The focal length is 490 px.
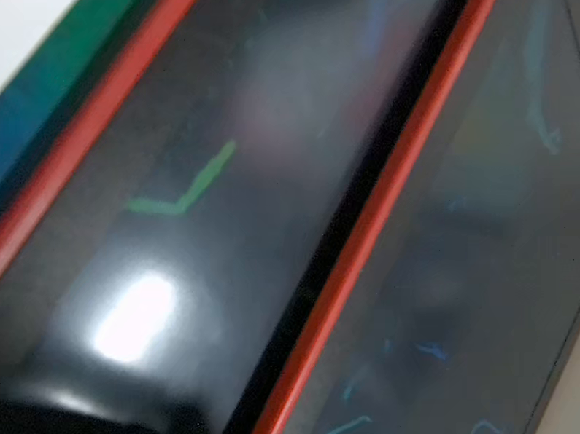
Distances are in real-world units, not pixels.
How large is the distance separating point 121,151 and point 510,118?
0.110 metres

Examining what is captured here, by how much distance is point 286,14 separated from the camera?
0.303ft

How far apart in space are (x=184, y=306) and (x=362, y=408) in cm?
6.5

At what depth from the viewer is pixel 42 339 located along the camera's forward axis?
6.8 cm

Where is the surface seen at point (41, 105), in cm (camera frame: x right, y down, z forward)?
(-3.6, -1.5, 6.8)

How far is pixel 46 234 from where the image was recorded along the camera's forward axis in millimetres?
67

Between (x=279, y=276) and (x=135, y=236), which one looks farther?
(x=279, y=276)

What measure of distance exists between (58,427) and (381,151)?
0.280 ft

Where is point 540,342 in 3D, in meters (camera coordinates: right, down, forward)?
(0.097, 0.048, 0.206)

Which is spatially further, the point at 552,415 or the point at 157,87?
the point at 552,415

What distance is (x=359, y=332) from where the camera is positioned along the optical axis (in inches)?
4.71

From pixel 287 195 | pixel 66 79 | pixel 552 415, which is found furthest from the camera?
pixel 552 415

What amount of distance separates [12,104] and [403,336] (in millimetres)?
106

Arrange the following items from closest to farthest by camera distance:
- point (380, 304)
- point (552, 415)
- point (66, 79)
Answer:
point (66, 79) → point (380, 304) → point (552, 415)

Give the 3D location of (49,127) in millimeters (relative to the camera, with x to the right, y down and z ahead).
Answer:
(-35, -12, 69)

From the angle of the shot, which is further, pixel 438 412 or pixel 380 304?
pixel 438 412

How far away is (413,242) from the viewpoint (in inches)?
5.00

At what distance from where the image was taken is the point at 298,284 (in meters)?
0.107

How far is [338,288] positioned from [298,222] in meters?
0.019

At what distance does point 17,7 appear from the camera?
6.3cm

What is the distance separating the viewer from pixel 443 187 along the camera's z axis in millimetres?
131

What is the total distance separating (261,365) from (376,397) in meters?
0.042

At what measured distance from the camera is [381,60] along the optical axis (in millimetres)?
112
